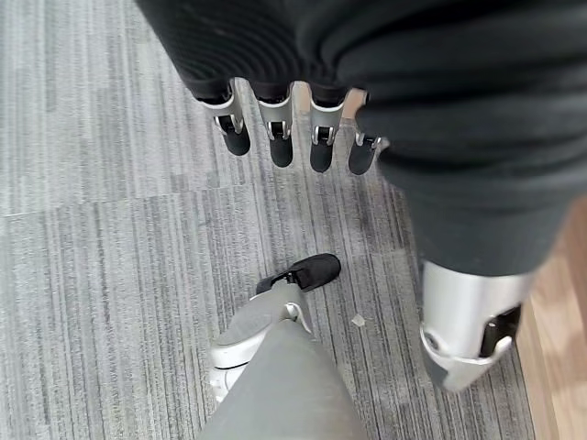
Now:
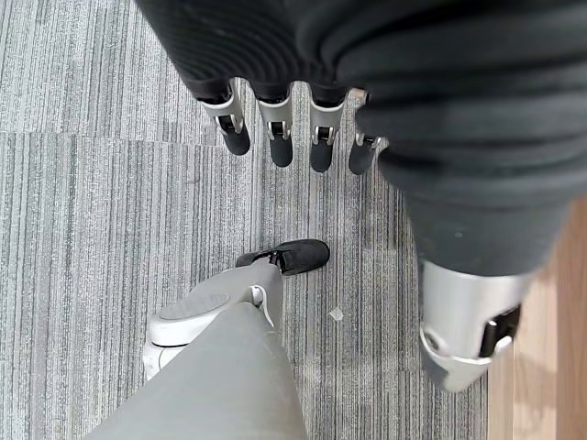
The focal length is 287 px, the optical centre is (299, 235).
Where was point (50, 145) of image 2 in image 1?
[76, 216]
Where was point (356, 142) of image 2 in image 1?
on the gripper
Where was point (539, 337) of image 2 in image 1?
[559, 308]
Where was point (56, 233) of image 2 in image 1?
[92, 292]
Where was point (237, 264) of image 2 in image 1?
[257, 290]
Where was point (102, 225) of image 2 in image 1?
[132, 277]
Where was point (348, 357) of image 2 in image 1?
[378, 360]
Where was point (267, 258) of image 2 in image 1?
[283, 279]
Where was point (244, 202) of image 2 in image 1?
[253, 232]
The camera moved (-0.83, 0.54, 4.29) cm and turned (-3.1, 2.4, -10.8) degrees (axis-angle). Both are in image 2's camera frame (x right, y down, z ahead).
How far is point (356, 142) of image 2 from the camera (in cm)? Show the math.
In image 1: it moves with the camera, so can't triangulate
Estimated depth ≈ 15.8 cm
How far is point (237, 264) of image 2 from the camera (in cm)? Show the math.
In image 1: (257, 290)
Lens distortion: small
With the camera's turn undone = (257, 290) rotated by (3.1, -2.4, 10.8) degrees = (237, 265)
Disparity in y = 265 − 264 = 1 px, too small to triangulate
Estimated depth ≈ 56.3 cm
